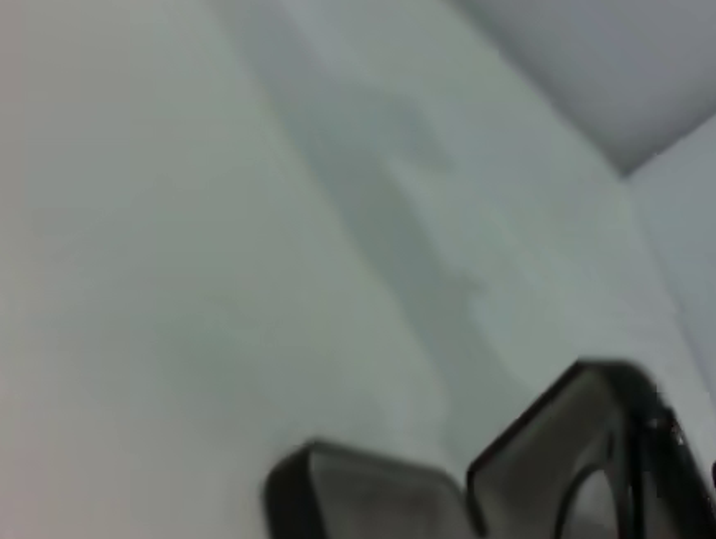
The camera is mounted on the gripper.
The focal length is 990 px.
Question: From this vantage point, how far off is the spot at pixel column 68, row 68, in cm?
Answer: roughly 27.9 centimetres

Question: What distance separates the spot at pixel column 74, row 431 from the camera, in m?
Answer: roughly 0.203 metres

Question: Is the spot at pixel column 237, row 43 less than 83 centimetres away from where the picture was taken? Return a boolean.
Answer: true

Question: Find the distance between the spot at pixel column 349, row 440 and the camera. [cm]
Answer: roughly 28.0 centimetres

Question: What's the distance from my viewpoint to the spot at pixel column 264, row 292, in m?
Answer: roughly 0.289 metres

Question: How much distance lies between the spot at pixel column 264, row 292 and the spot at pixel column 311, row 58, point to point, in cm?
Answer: roughly 16.6 centimetres

